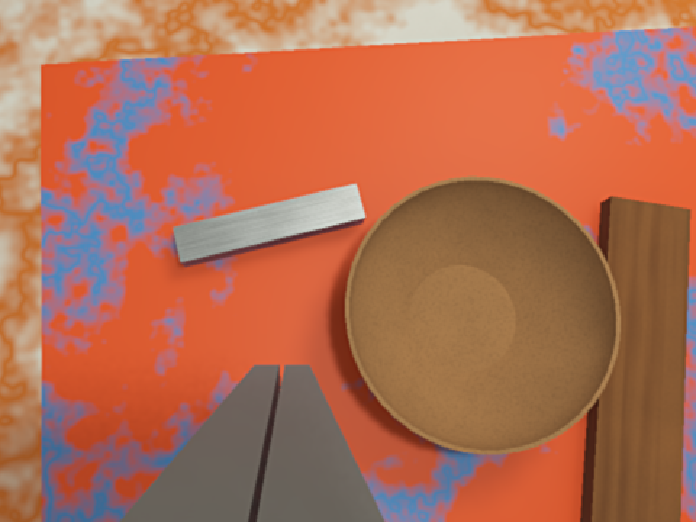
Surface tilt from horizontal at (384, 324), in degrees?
38°
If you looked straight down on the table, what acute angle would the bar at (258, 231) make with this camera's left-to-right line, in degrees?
15°
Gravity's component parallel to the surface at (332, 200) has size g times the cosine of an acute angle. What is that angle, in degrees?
90°
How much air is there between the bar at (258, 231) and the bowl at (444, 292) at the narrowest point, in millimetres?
16 millimeters
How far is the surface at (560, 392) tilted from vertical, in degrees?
39°
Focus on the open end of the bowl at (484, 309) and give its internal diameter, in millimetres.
99 millimeters
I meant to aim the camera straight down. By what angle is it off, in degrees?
12°
